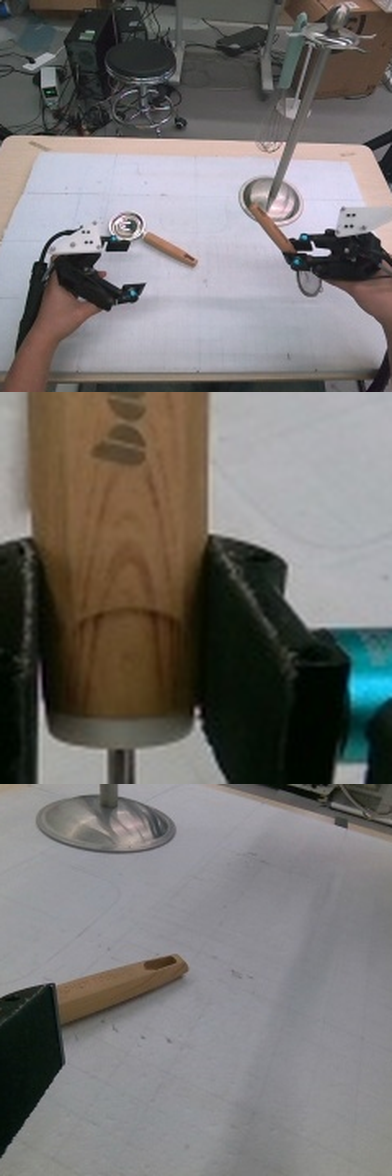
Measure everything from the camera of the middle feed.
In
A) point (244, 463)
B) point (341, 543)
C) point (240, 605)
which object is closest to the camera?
point (240, 605)

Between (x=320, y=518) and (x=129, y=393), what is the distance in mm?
230

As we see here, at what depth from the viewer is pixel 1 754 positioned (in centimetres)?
7.3

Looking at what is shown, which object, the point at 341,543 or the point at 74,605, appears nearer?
the point at 74,605

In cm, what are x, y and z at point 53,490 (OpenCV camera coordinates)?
(-1.8, -1.2, 9.3)

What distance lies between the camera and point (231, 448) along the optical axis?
33.5 cm

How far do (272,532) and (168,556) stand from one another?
0.214m

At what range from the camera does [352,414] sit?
0.357 meters

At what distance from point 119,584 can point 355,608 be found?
0.672 feet

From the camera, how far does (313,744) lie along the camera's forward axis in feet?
0.254

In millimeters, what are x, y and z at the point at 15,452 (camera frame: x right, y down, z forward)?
(-79, -59, 321)

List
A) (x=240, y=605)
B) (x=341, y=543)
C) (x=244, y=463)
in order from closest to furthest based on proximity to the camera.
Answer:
(x=240, y=605) → (x=341, y=543) → (x=244, y=463)

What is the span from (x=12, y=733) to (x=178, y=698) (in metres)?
0.030

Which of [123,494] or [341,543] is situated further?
[341,543]

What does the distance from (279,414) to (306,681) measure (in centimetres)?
29.2

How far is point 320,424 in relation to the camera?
351 millimetres

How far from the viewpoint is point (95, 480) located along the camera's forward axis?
92 mm

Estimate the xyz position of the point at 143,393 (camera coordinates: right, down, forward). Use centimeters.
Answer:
(-0.7, -2.4, 9.2)

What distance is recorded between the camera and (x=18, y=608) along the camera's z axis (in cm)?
8.2

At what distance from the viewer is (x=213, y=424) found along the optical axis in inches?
13.55

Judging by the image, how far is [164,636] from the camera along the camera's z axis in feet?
0.318
